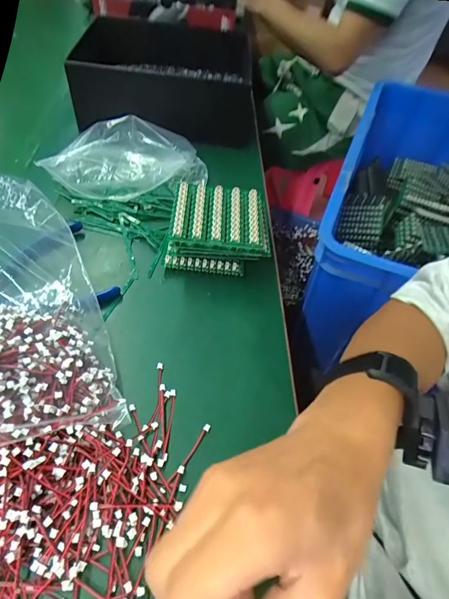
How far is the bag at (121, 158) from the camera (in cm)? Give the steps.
Opposite edges: (51, 177), (191, 144)
True size ≈ 16.5 cm
Size in pixels = √((191 − 51)² + (177 − 144)²) = 144 px
Focal length ≈ 360 px
Depth = focal length × true size ÷ size in pixels = 360 × 16.5 ÷ 144 = 41.2 cm
